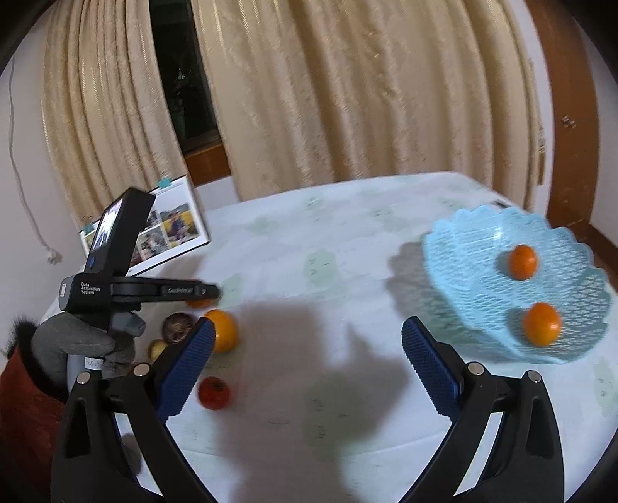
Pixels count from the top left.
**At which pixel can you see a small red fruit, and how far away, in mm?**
(214, 392), 150 mm

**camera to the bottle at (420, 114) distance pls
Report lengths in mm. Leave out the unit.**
not in view

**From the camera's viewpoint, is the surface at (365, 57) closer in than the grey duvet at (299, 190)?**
not in this picture

